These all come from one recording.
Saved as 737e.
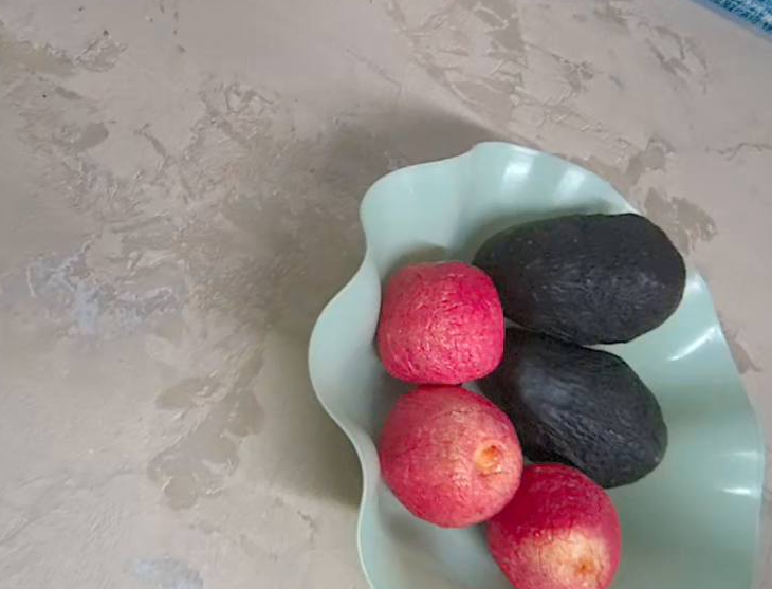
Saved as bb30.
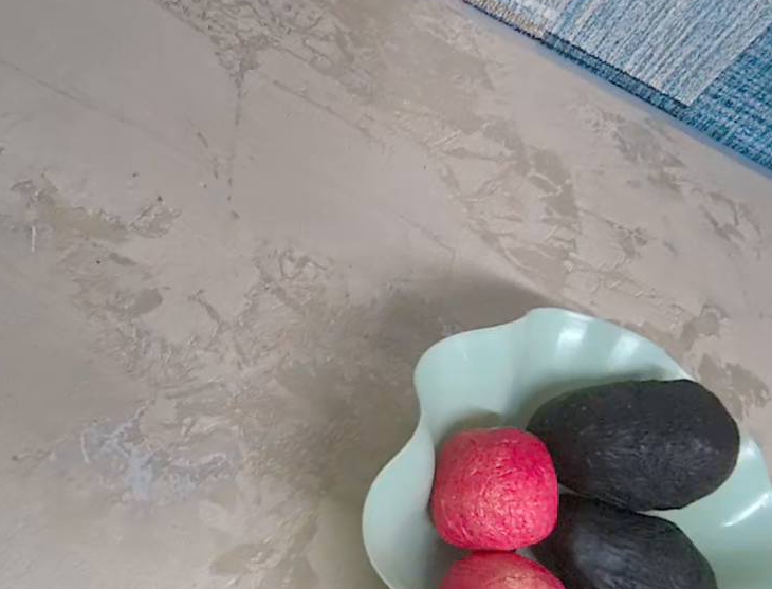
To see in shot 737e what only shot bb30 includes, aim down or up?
up
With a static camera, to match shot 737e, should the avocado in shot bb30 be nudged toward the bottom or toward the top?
toward the top
